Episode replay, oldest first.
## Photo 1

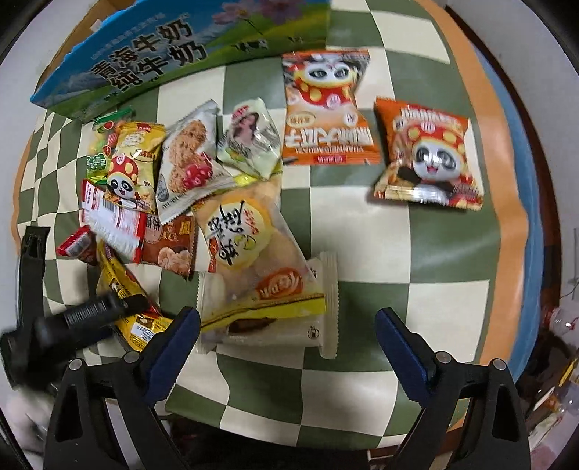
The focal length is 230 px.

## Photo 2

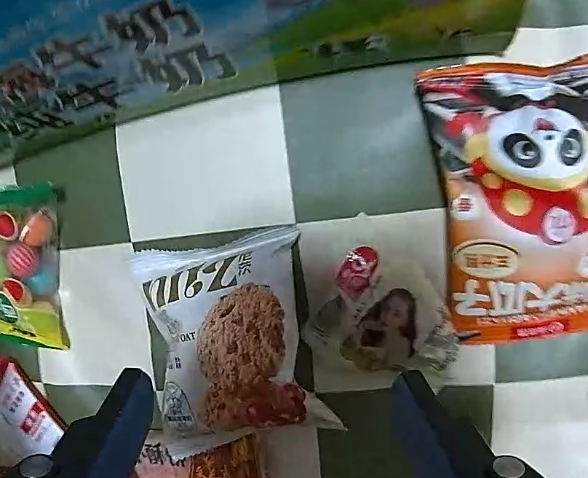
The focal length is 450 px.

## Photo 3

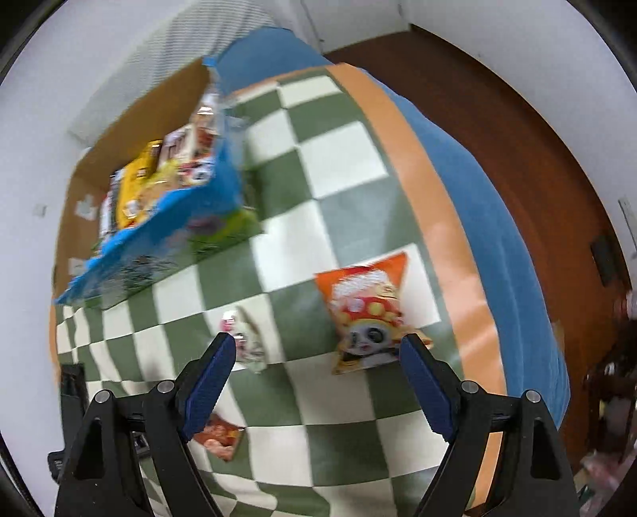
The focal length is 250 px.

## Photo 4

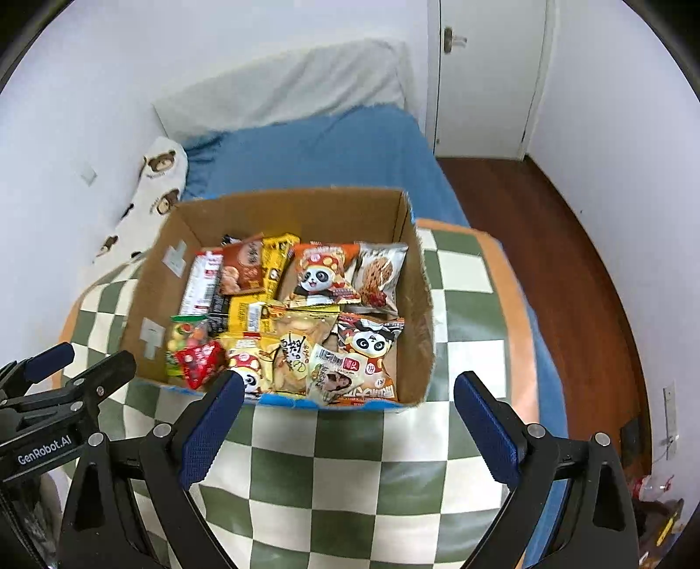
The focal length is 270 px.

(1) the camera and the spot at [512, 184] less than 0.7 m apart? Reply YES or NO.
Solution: NO
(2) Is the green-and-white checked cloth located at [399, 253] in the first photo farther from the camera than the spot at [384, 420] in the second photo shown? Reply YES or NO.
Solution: NO
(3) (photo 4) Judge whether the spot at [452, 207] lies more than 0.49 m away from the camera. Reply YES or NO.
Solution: YES
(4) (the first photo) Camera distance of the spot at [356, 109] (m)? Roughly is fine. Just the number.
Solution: 0.16
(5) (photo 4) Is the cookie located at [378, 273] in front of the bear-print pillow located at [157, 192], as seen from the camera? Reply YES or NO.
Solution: YES
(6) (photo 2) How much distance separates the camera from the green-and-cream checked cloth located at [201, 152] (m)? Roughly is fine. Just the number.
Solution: 0.19
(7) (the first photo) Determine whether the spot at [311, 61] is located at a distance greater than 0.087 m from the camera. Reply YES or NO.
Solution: YES
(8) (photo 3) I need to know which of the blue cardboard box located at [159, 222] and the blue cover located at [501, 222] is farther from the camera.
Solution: blue cover
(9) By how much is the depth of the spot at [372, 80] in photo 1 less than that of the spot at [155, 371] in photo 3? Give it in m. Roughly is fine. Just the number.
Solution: 0.11
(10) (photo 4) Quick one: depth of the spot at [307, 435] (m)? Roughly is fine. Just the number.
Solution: 0.29
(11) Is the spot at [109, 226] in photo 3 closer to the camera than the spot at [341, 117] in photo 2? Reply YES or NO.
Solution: NO
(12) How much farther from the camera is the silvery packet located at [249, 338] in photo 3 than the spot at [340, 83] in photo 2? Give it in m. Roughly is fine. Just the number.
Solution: 0.07
